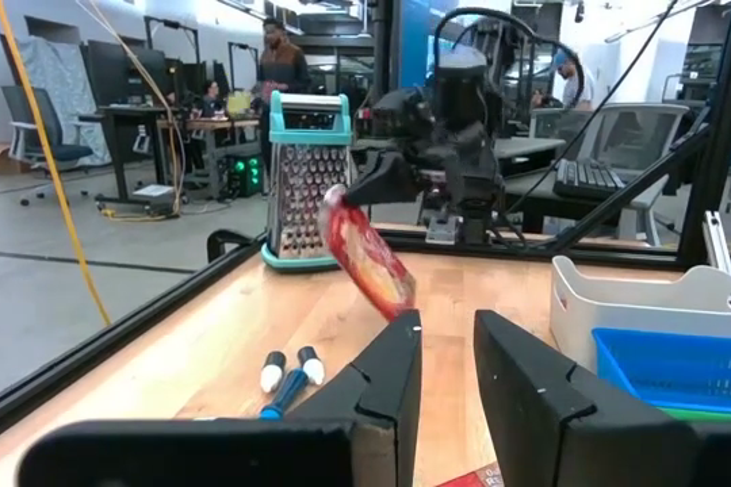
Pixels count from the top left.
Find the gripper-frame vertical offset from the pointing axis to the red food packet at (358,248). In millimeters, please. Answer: 98 millimeters down
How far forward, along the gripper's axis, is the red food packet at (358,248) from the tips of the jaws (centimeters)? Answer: about 32.5 centimeters
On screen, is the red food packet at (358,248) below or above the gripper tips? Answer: above
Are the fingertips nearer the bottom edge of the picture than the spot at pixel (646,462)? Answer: no
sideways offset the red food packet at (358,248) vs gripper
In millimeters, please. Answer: 60 millimeters to the left
